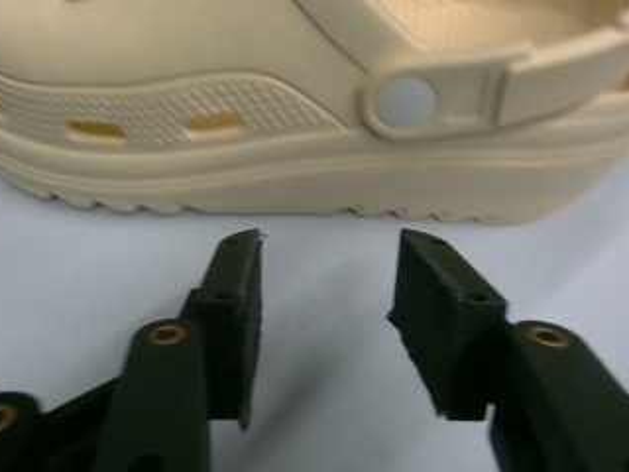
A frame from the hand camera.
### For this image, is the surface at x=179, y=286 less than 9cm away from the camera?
no

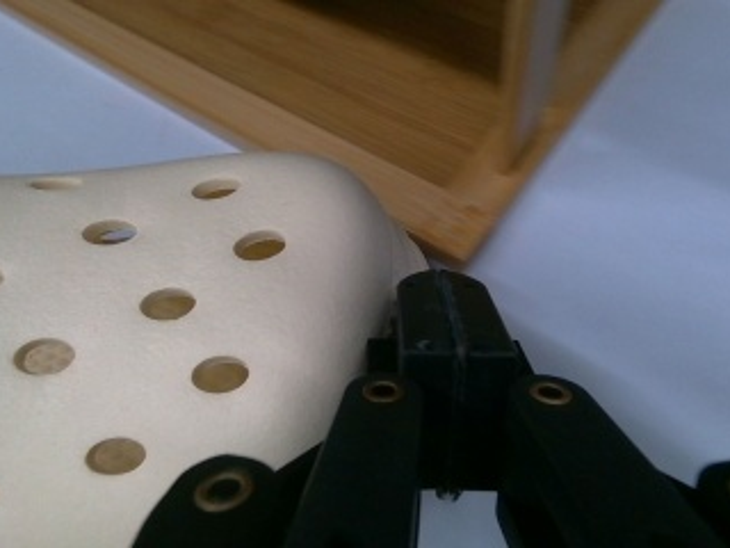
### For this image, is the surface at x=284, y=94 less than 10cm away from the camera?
no

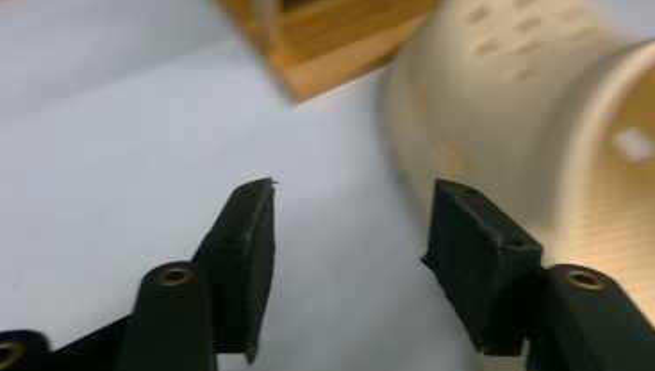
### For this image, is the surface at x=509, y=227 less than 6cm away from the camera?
no

